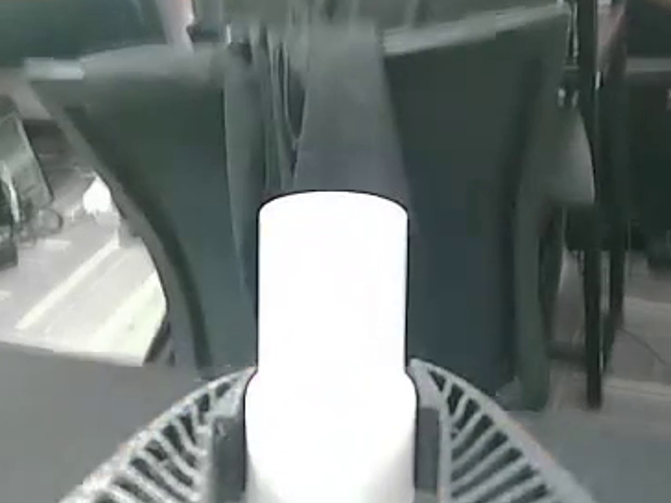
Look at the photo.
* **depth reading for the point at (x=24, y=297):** 2.0 meters
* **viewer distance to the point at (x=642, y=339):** 1.5 meters
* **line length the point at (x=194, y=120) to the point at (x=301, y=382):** 0.6 meters
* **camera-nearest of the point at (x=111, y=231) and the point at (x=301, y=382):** the point at (x=301, y=382)
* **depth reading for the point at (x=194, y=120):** 0.7 meters
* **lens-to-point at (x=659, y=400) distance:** 1.4 meters
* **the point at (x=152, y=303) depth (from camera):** 1.9 meters
